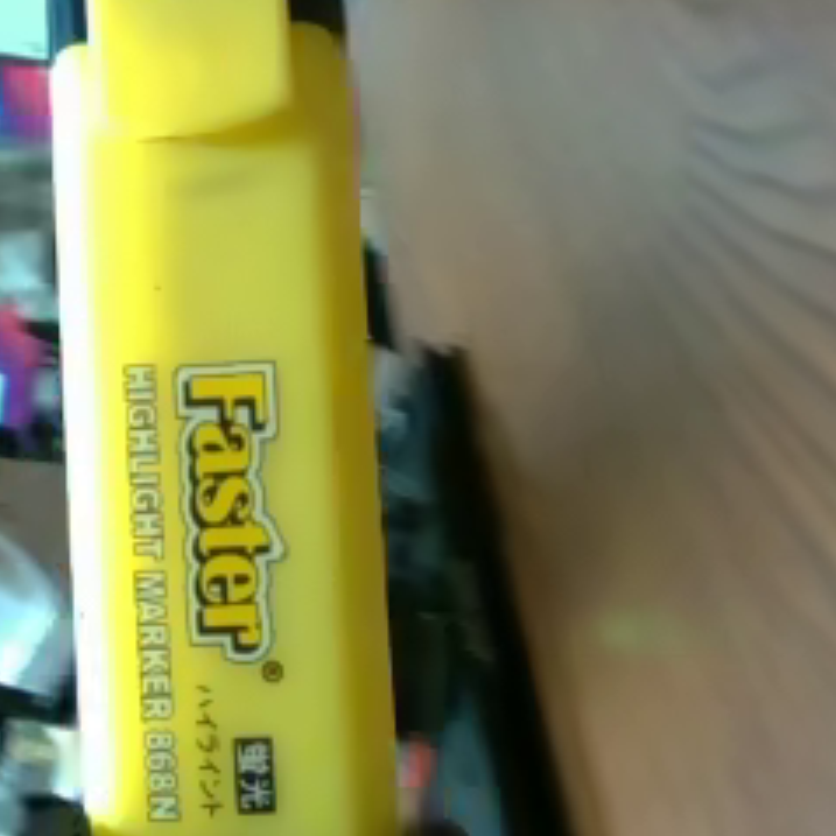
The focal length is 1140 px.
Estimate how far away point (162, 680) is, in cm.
8.4
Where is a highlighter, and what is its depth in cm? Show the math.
Pixel: (204, 536)
Edge pixels: (67, 465), (370, 446)
Size in pixels = √((370 - 67)² + (465 - 446)²) = 304 px
Real size ≈ 2.3 cm
Depth = focal length · real size / size in pixels = 1140 · 2.3 / 304 = 8.6 cm
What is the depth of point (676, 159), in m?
0.358
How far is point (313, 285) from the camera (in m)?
0.085
